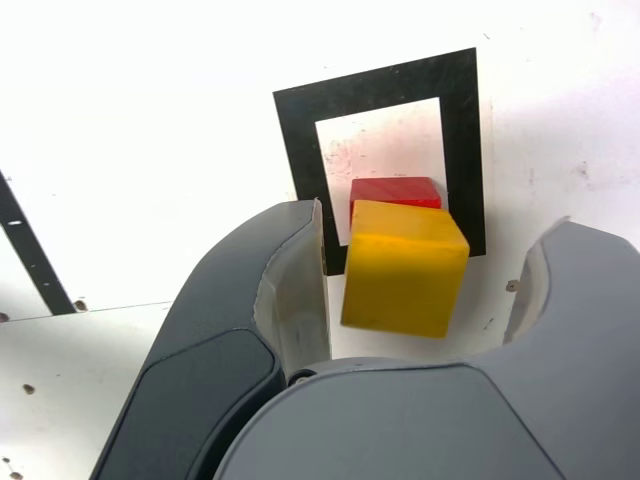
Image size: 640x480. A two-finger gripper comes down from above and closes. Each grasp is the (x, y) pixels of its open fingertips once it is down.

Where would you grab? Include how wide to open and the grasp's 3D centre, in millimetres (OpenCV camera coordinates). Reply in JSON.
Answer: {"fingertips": [[321, 244], [470, 258]], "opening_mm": 62, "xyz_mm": [33, 5, 164]}

